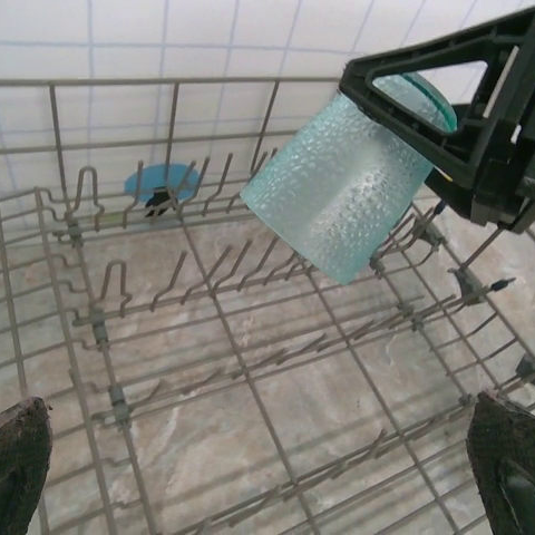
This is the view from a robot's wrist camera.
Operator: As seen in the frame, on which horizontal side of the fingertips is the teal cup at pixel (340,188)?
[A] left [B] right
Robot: [B] right
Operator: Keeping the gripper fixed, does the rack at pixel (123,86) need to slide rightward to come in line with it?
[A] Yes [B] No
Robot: [A] Yes
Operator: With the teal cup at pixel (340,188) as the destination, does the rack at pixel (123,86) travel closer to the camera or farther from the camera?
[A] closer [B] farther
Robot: [A] closer
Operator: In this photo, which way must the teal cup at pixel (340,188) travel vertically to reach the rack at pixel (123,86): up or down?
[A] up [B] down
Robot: [A] up
